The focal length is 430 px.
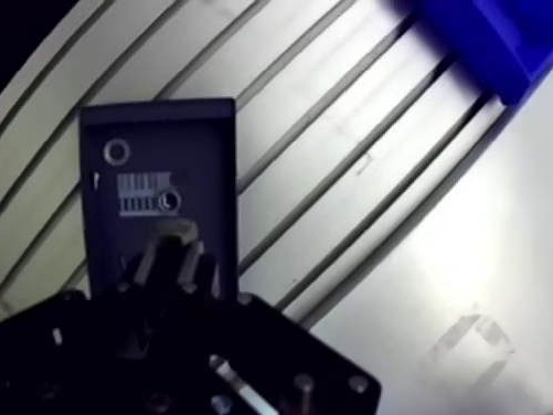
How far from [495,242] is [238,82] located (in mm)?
276

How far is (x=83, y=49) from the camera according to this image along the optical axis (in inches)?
12.72

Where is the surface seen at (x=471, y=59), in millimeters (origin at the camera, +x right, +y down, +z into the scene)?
(177, -134, 335)

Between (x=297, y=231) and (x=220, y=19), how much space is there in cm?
19.3

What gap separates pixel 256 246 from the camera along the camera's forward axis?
1.197 ft

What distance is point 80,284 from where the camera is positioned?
0.35 metres

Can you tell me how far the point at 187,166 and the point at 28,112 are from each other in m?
0.16

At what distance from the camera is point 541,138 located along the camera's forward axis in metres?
0.35

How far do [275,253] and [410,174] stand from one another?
0.14 m

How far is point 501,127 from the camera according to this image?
1.159 ft

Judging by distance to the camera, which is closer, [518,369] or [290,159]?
[290,159]

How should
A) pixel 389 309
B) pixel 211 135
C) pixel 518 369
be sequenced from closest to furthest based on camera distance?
1. pixel 211 135
2. pixel 389 309
3. pixel 518 369

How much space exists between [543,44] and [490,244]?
20.4cm

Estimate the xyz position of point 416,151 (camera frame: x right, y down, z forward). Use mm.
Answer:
(124, -50, 359)

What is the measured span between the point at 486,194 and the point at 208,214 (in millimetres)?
251

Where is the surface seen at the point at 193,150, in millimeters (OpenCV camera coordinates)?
(-67, -47, 340)

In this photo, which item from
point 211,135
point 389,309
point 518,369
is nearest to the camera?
point 211,135

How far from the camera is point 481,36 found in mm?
297

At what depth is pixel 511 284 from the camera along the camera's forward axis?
373mm

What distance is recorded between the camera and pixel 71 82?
32.7 cm

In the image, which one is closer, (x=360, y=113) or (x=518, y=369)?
(x=360, y=113)

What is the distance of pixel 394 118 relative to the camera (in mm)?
359

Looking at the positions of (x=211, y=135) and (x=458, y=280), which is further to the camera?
(x=458, y=280)
